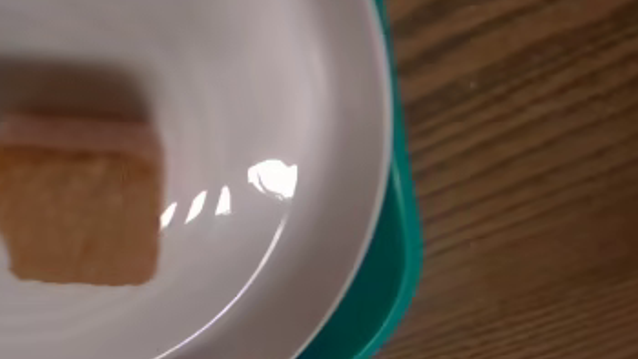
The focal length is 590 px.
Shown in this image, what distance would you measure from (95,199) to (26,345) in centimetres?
6.9

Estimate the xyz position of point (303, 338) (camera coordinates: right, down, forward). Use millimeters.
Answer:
(-5, 44, 164)

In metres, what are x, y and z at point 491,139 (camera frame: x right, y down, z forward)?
(0.050, -0.011, 0.184)

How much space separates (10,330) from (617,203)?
19.6 centimetres

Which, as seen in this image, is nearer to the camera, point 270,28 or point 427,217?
point 270,28

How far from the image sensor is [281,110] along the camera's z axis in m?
0.152

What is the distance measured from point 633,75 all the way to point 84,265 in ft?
0.538

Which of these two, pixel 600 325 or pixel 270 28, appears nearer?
pixel 270 28

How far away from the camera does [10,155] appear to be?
0.373 feet

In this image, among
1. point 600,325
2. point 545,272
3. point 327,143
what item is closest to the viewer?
point 327,143

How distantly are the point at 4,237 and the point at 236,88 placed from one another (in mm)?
65

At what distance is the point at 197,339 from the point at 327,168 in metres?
0.067

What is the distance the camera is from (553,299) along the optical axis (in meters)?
0.222

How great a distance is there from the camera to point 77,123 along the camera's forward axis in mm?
132

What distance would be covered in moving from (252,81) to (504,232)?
102mm

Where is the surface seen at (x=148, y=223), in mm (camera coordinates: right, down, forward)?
(-39, 10, 130)

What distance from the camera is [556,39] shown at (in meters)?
0.176

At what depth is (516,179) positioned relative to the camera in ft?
0.635

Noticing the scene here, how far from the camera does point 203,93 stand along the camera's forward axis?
14.5cm

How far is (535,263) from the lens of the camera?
0.212 m

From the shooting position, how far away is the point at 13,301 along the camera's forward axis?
154 mm

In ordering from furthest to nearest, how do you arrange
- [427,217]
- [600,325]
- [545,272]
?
[600,325]
[545,272]
[427,217]

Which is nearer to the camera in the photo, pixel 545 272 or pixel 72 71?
pixel 72 71
